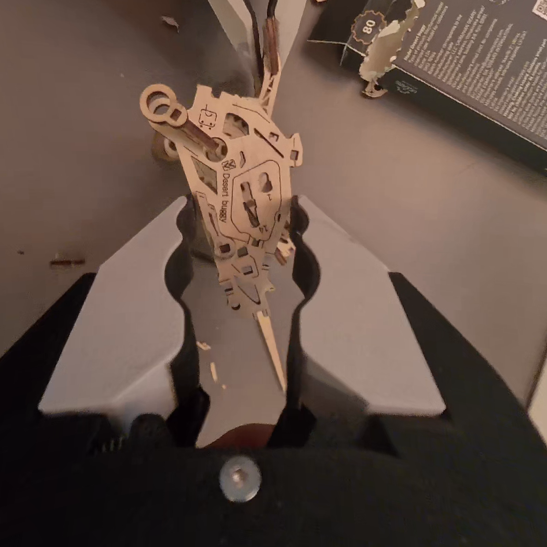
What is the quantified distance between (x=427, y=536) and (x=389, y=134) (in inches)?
8.19

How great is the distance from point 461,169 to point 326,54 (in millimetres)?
108

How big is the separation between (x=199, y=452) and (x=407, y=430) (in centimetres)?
3.5

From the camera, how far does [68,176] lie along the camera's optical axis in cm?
19.2

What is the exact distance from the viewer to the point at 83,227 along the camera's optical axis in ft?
0.65

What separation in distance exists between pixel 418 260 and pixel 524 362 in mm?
93

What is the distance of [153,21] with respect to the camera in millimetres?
185

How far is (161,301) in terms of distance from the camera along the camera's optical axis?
8.3 cm

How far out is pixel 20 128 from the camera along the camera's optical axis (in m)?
0.18

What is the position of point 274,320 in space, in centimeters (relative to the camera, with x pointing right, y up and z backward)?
(-0.1, -2.6, -22.0)

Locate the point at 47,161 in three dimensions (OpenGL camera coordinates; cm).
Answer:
(-13.2, 6.6, -18.9)

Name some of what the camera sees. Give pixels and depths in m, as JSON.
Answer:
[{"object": "engraved plate", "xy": [246, 189], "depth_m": 0.140}]

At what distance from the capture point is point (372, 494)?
53 mm

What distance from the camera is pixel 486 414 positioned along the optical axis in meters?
0.07

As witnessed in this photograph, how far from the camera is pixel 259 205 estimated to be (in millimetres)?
141
